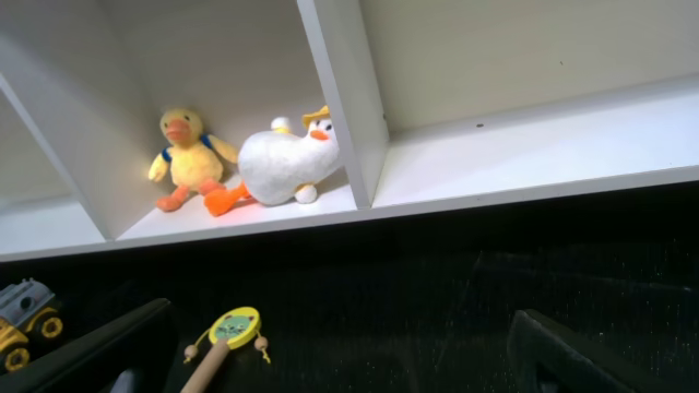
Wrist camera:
- Would turning the camera to the right make the yellow plush duck at (188, 156) drift toward the edge of the frame?
- yes
- From the wrist camera's view, if the gripper slides right, is it moving toward or away from the yellow plush duck at (188, 156)?
- away from
